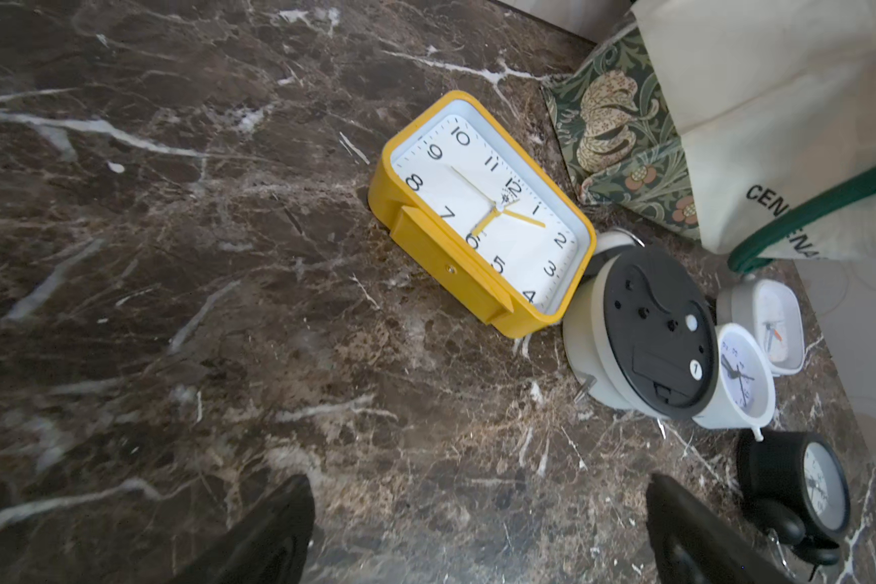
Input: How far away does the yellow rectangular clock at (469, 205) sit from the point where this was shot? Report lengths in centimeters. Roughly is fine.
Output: Looks like 23 centimeters.
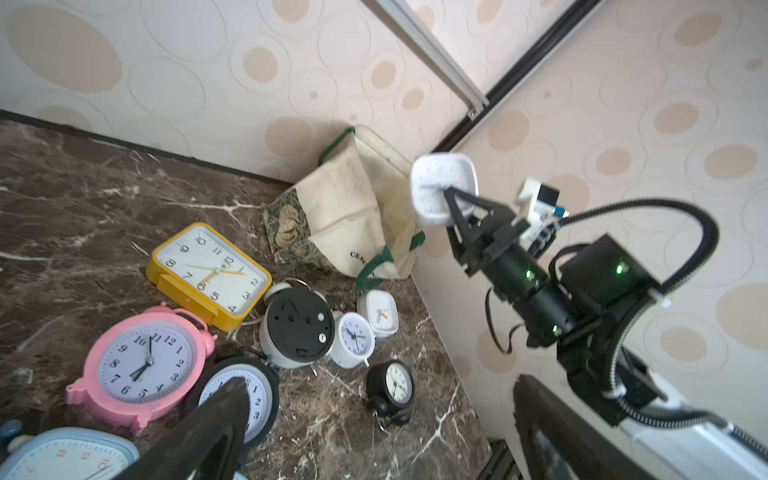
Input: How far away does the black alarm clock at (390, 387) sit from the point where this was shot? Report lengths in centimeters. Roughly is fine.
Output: Looks like 49 centimeters.
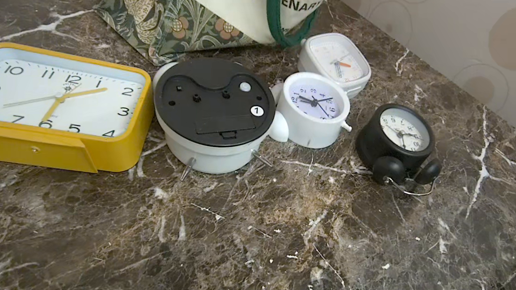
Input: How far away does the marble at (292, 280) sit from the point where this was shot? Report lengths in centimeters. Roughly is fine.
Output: Looks like 28 centimeters.
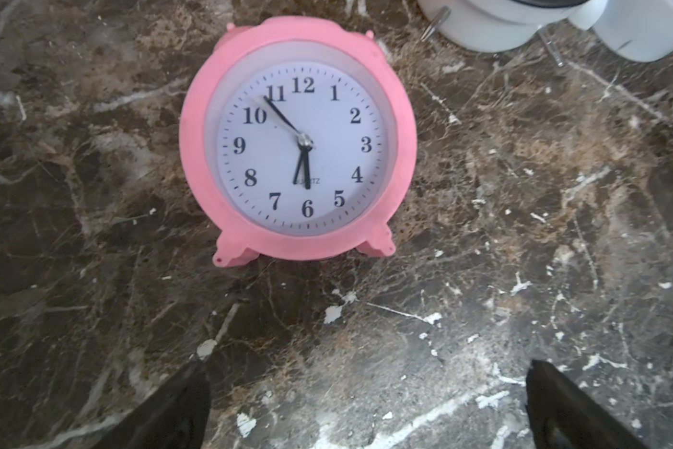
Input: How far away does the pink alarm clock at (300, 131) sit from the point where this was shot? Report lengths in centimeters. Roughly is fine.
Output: Looks like 16 centimeters.
